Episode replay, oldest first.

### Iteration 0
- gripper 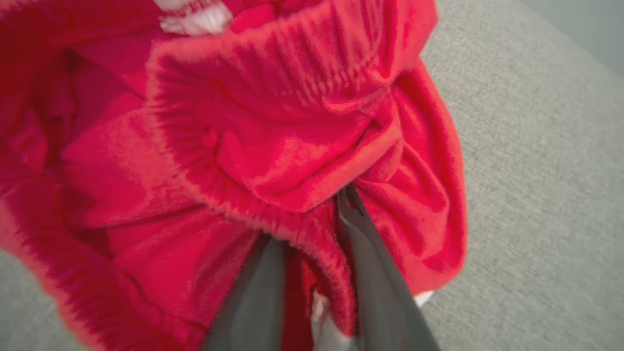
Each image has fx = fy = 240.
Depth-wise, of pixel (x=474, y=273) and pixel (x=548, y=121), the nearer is pixel (x=474, y=273).
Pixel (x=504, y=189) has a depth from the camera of 3.7 in.
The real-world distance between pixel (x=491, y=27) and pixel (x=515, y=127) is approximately 2.5 in.

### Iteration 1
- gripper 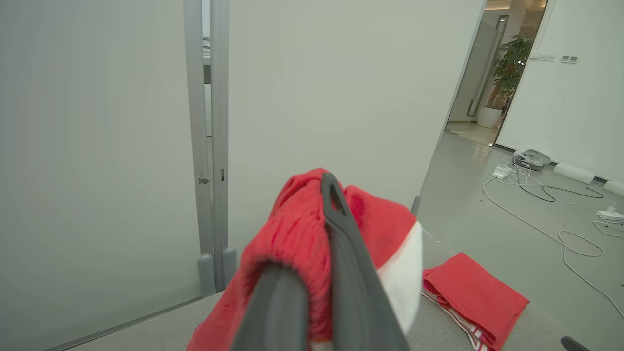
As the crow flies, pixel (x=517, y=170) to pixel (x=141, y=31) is 134.1 in.
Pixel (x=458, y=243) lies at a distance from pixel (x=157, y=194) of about 58.7 in.
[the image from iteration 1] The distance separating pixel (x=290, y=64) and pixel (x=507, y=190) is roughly 94.0 in.
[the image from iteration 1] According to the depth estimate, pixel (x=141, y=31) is 16.7 in from the camera.

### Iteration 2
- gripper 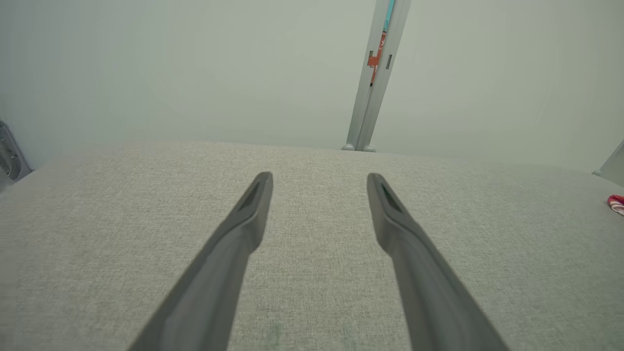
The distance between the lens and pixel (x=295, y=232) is 9.0 in.

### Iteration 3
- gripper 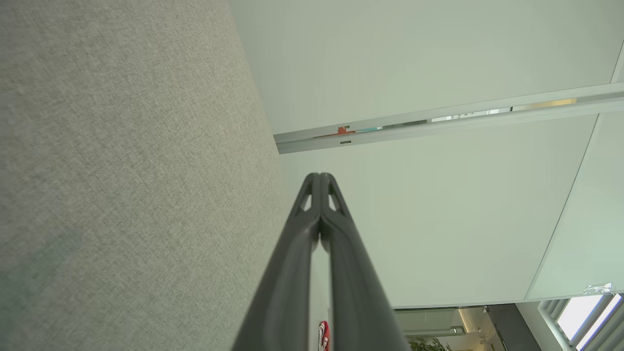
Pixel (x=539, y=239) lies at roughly 34.4 in from the camera.
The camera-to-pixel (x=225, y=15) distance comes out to 12.6 in.
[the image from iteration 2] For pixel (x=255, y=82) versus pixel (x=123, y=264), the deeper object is pixel (x=255, y=82).
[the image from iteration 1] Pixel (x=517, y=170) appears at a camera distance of 102.2 in.
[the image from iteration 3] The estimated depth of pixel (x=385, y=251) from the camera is 38.9 in.
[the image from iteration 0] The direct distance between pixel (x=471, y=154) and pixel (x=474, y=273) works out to 1.8 in.
